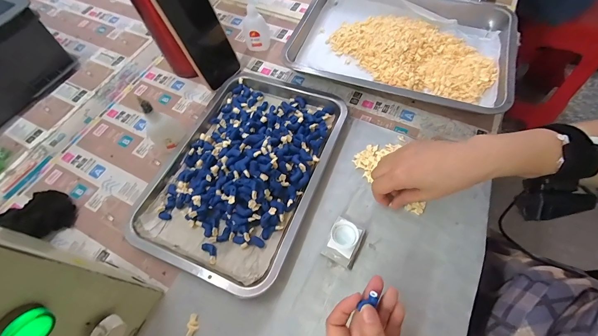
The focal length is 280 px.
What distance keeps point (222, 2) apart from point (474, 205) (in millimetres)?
610

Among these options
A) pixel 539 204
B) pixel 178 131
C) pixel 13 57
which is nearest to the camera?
pixel 539 204

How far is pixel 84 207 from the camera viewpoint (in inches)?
15.36

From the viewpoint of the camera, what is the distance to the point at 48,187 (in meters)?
0.411

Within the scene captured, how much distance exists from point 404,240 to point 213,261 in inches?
9.19

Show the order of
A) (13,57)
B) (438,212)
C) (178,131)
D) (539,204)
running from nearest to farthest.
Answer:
(539,204)
(438,212)
(178,131)
(13,57)

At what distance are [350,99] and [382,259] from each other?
25.3 centimetres

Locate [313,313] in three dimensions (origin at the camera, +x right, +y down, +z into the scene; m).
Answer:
(0.016, 0.159, 0.305)

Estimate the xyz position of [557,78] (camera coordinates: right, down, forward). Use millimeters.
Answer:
(1259, -438, 1361)

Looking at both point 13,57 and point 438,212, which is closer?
point 438,212

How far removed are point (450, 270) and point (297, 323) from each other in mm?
184

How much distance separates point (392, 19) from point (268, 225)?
1.427ft

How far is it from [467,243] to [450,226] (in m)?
0.025

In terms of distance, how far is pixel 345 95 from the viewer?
459mm

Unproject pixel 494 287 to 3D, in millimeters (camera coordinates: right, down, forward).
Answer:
(287, 176, 411)

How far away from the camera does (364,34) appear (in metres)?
0.493

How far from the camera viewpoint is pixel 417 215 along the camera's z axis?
352mm

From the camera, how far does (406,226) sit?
0.349m

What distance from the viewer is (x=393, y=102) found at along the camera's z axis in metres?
0.443

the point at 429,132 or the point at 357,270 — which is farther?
the point at 429,132

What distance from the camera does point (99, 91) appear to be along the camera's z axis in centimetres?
50.0

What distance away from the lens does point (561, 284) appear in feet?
1.130

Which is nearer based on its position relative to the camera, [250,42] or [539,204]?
[539,204]
